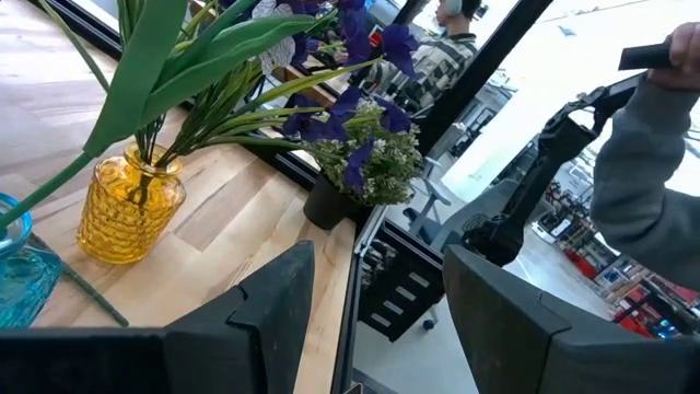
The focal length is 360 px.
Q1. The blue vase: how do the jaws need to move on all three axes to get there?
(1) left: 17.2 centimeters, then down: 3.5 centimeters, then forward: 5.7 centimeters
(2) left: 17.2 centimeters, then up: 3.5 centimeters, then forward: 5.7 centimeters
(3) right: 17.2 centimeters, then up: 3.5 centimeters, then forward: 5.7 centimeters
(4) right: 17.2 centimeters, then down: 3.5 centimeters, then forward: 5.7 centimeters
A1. 1

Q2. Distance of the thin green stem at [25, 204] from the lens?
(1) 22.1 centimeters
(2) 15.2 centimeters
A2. 2

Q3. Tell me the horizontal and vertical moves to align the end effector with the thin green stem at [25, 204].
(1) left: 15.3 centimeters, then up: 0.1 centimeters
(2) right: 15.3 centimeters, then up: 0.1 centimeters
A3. 1

